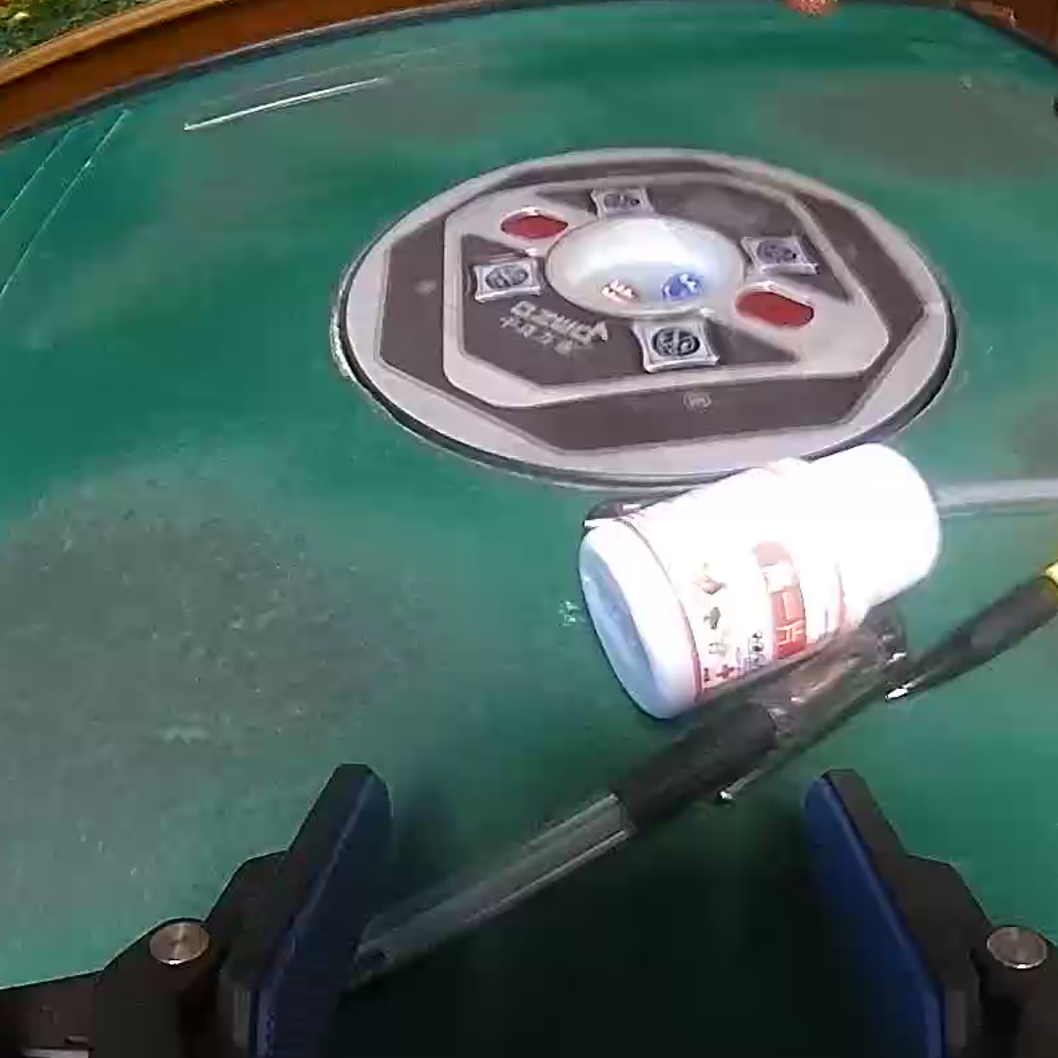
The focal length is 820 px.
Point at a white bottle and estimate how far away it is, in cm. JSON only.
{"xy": [756, 581], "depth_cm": 13.0}
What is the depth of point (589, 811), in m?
0.136
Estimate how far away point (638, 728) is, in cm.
14.9
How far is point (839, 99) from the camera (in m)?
0.360
